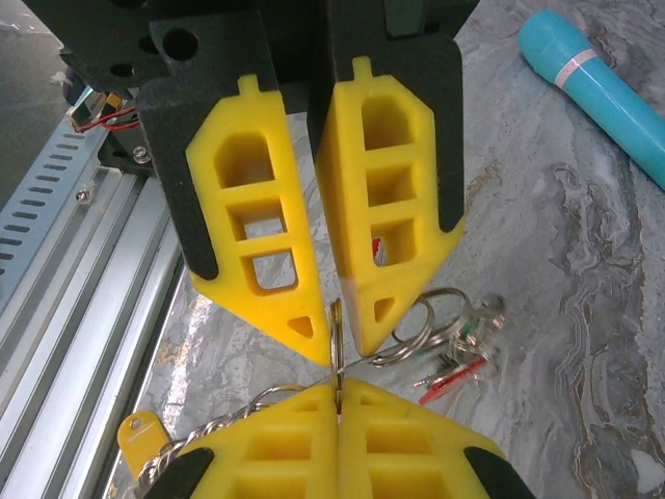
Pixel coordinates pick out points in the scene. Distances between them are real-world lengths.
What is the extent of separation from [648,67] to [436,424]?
0.501 metres

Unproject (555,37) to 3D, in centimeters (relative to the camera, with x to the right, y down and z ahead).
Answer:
(19.7, -18.9, 35.8)

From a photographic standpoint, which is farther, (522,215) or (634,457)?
(522,215)

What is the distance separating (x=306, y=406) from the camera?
0.080 meters

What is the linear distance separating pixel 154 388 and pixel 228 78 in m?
0.213

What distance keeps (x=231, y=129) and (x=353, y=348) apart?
19.5 cm

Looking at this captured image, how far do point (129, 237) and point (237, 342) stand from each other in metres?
0.111

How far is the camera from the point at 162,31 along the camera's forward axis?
0.073 metres

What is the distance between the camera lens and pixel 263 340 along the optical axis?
25.1cm

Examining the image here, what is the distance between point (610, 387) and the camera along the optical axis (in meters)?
0.248

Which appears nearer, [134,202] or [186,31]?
[186,31]

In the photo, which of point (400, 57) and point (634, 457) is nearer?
point (400, 57)

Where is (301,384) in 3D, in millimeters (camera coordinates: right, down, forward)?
(-19, 79, 240)

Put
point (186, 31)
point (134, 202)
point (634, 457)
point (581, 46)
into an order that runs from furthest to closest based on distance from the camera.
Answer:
point (581, 46) > point (134, 202) > point (634, 457) > point (186, 31)

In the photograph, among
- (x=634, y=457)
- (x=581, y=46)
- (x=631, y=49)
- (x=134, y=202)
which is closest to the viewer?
(x=634, y=457)

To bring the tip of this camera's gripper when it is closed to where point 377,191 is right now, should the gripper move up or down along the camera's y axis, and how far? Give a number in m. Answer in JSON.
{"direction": "up", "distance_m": 0.049}

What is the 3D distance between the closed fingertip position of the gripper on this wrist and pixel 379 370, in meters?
0.160

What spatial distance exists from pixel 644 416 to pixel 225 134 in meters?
0.291

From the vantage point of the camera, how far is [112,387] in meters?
0.234

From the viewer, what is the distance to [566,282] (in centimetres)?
28.2

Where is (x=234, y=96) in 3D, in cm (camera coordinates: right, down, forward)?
(-1.8, -2.9, 7.5)

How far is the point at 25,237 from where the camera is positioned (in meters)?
0.276

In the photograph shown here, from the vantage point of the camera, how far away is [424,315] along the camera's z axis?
265mm

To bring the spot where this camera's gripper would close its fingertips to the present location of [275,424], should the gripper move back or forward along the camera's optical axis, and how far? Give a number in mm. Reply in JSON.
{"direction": "back", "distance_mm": 21}

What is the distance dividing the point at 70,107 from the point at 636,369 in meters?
0.464

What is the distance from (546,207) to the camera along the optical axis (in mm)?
314

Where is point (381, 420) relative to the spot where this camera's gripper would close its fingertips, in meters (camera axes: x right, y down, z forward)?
(0.007, -0.005, -0.021)
